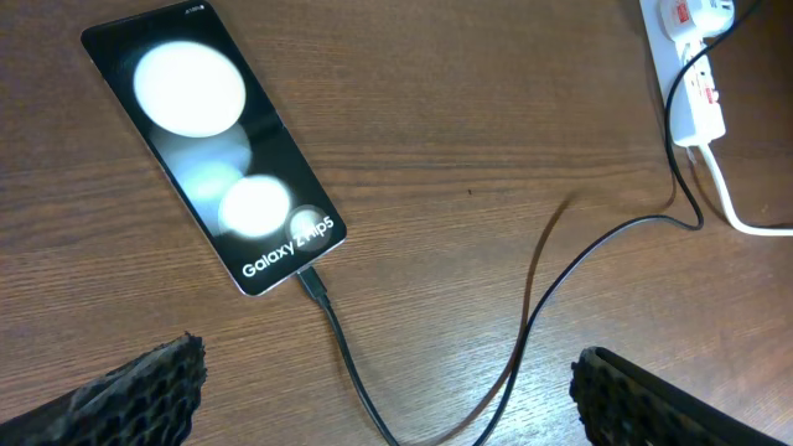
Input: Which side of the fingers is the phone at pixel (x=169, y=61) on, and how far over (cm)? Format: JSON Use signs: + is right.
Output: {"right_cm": -12.6}
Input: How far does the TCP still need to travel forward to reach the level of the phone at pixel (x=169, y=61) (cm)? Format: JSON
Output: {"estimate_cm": 16.6}
